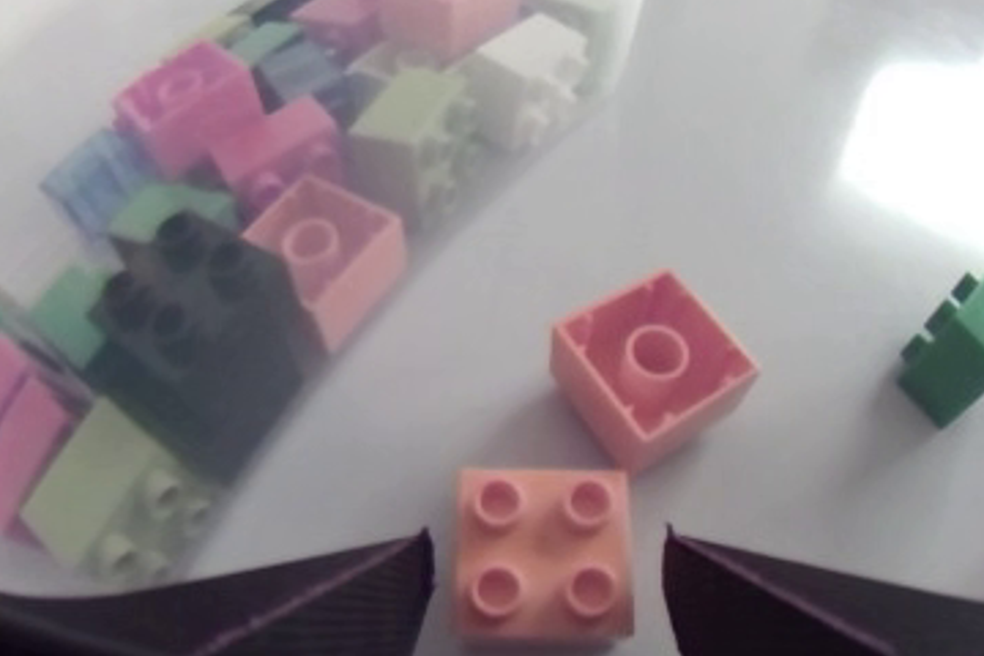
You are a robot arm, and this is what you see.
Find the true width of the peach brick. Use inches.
Somewhere near 1.2 inches.
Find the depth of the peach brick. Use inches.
Somewhere near 4.0 inches.
